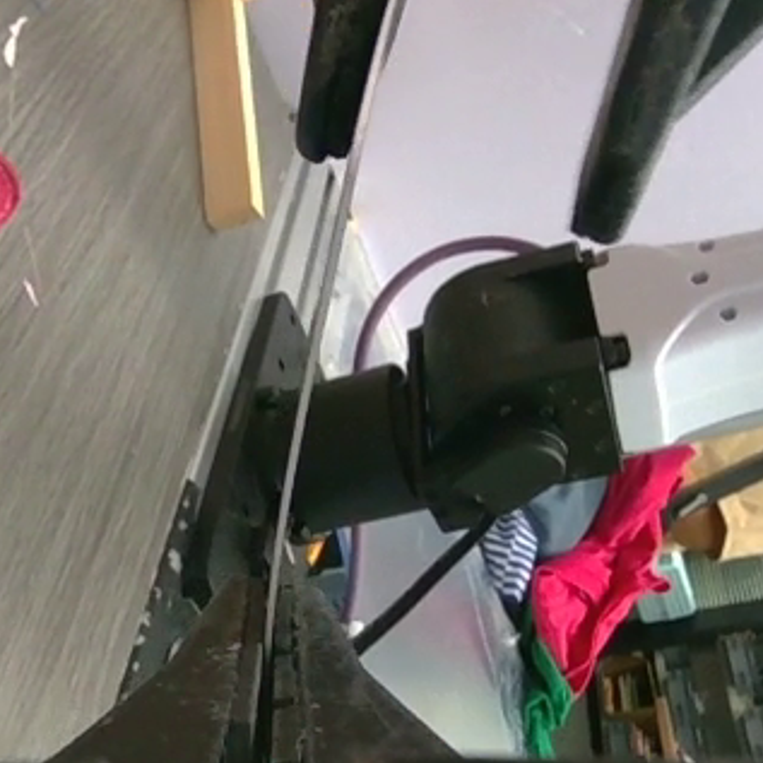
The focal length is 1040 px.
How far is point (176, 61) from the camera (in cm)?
46.8
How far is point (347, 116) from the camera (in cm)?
12.4
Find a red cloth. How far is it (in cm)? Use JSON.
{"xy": [590, 583], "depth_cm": 91.7}
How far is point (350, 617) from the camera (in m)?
0.51
